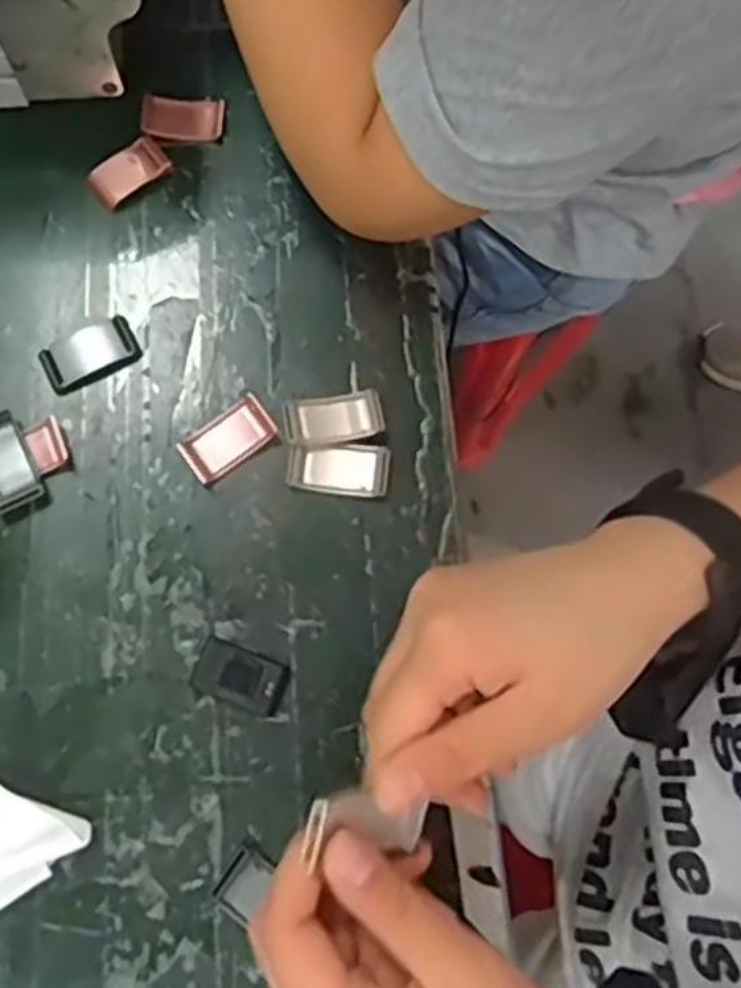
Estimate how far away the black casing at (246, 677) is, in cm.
39.7
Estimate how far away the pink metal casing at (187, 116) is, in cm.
49.4
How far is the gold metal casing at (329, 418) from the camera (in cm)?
43.5
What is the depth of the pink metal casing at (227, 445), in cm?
43.4
